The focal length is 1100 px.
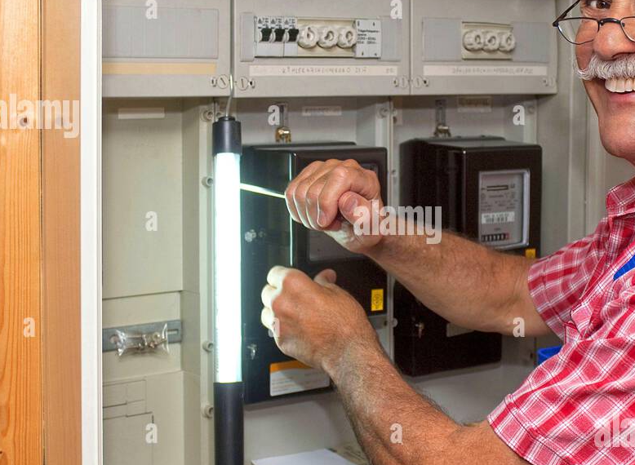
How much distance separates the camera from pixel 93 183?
1584mm

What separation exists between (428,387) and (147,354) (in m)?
0.71

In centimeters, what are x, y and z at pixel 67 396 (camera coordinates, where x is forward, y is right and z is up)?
(177, -40, -26)

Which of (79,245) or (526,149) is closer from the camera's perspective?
(79,245)

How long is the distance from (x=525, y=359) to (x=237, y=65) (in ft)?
3.65

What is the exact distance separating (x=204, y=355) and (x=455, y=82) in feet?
2.73

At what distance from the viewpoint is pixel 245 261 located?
7.74 ft

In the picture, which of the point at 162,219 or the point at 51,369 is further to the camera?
the point at 162,219

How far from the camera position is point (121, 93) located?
2090 millimetres

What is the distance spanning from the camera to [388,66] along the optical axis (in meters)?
2.41

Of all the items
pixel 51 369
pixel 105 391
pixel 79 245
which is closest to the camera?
pixel 79 245

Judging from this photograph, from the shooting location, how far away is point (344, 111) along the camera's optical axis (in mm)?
2563

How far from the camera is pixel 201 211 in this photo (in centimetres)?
231

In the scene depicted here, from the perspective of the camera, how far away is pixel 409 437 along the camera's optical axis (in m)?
1.57

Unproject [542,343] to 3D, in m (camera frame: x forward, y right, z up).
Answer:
(2.83, 0.59, -0.29)

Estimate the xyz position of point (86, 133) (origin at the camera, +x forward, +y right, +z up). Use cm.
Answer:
(158, -32, 14)

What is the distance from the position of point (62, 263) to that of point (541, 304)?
3.09 feet

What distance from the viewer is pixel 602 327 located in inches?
58.6

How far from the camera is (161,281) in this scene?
237 cm

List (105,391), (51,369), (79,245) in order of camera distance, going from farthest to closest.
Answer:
(105,391)
(51,369)
(79,245)

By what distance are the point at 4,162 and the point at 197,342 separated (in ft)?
2.00

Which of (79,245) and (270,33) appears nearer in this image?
(79,245)

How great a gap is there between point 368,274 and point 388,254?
32 centimetres
